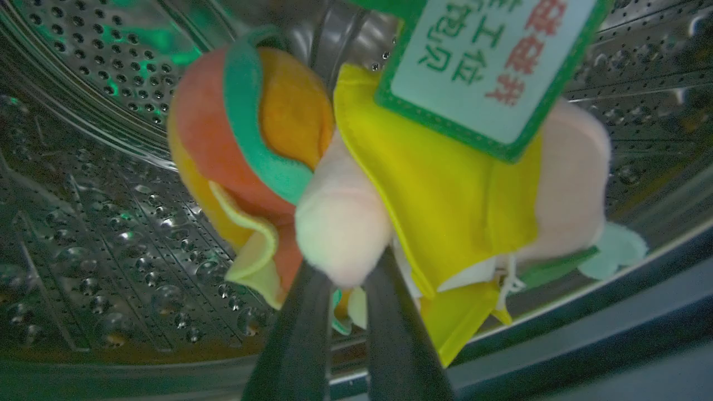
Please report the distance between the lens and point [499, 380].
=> 136 mm
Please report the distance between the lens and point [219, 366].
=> 151 mm
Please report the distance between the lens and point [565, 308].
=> 131 mm
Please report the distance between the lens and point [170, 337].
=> 152 mm
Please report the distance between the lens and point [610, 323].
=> 116 mm
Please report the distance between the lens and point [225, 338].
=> 166 mm
